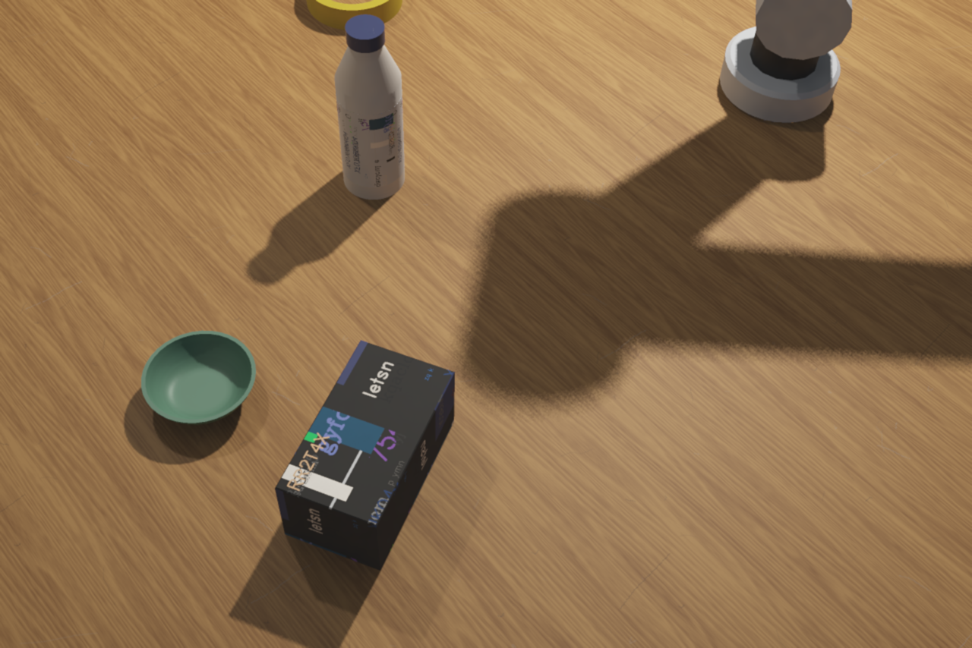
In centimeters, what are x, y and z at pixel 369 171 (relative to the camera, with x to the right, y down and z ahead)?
(-9.7, -12.7, 99.2)

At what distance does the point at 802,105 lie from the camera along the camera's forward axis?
1073 mm

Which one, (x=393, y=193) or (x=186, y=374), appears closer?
(x=186, y=374)

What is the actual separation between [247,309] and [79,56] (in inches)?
14.05

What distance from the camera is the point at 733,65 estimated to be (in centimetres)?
108.8

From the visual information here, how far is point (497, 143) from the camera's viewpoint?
1065 millimetres

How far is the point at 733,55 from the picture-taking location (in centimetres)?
109.5

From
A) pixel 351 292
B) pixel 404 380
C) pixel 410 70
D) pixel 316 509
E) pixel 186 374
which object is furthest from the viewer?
pixel 410 70

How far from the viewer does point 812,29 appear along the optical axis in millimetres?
1015

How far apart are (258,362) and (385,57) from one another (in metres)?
0.255

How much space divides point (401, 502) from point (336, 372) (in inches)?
5.73

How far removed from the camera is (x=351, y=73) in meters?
0.922

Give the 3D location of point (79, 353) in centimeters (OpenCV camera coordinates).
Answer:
(-31.1, 2.3, 91.0)

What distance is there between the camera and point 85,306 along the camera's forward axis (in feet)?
3.080

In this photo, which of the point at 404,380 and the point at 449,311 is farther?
the point at 449,311

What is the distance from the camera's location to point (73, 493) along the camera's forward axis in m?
0.836

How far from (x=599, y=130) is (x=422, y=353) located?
0.973 feet
